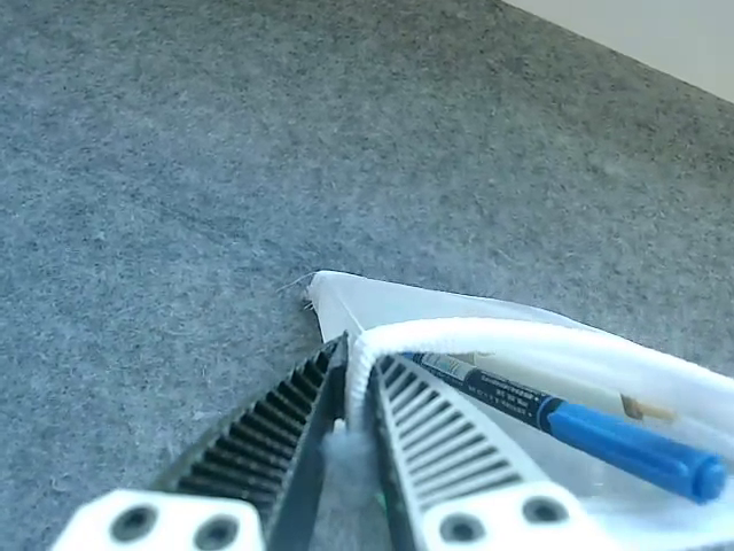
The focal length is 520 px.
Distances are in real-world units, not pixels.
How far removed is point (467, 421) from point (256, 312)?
0.209m

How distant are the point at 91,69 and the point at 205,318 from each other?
188 mm

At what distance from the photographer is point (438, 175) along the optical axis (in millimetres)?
354

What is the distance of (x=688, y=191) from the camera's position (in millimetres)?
393

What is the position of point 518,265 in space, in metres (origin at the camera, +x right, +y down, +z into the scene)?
(0.099, -0.005, 0.338)

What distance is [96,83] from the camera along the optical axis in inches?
13.15

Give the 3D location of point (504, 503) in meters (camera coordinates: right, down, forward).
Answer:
(0.021, 0.035, 0.078)

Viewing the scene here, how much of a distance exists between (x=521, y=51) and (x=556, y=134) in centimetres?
8.3

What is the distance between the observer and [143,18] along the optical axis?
0.362 meters

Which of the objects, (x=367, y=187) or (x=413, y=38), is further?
(x=413, y=38)

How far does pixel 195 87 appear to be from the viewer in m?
0.346

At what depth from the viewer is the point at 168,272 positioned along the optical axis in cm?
29.4

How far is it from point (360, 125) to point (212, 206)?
0.383ft

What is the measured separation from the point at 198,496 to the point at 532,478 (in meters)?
0.055

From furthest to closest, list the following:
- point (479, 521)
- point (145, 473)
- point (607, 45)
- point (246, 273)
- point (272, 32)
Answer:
1. point (607, 45)
2. point (272, 32)
3. point (246, 273)
4. point (145, 473)
5. point (479, 521)

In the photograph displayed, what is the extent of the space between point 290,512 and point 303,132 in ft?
0.960

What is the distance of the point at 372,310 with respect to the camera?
281mm

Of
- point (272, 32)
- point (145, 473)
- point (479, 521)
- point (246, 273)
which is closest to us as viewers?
point (479, 521)

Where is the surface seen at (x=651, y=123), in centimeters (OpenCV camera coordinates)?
(22.7, -12.0, 41.4)

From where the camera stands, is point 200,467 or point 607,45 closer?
point 200,467

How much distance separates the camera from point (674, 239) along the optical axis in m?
0.371

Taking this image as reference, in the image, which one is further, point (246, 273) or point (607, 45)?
point (607, 45)

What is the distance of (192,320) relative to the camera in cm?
28.6
